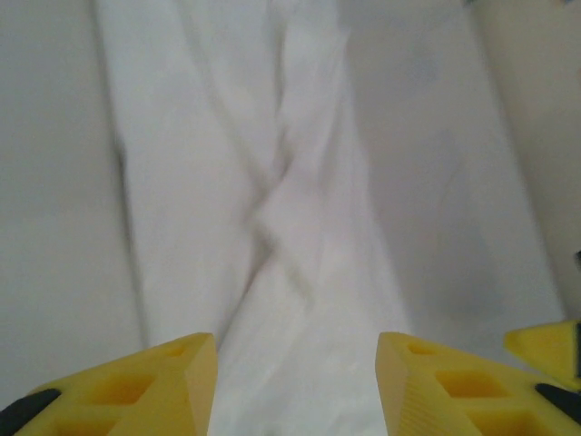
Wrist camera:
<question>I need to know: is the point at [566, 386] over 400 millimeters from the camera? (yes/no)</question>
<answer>No</answer>
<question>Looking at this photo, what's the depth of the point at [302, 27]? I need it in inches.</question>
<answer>13.8 inches</answer>
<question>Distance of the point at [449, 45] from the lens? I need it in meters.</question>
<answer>0.566 meters</answer>
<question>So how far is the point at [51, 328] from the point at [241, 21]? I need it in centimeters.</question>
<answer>26.7 centimeters</answer>
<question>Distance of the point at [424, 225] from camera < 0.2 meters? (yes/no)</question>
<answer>No</answer>
